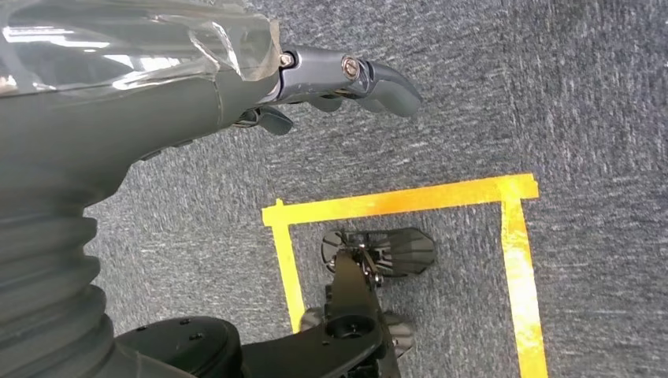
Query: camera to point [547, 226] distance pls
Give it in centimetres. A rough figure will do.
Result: The depth is 17 cm.
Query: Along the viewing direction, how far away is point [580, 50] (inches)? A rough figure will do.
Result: 6 in or so.
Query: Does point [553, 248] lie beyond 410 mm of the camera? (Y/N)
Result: N
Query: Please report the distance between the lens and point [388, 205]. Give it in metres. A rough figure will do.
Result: I'd estimate 0.20 m.
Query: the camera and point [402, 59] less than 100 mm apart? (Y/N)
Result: N
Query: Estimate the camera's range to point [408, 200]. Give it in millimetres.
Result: Point [408, 200] sits about 197 mm away.
